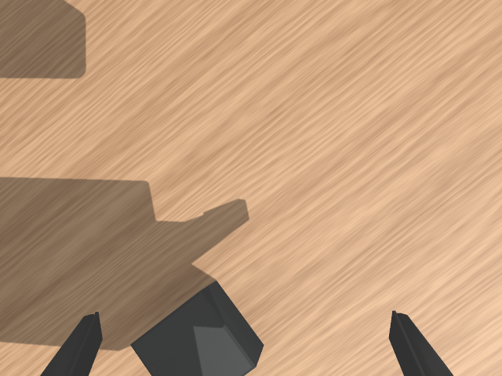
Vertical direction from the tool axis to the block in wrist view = down
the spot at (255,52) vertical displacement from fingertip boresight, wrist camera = 0.046 meters up
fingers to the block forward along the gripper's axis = 0.043 meters
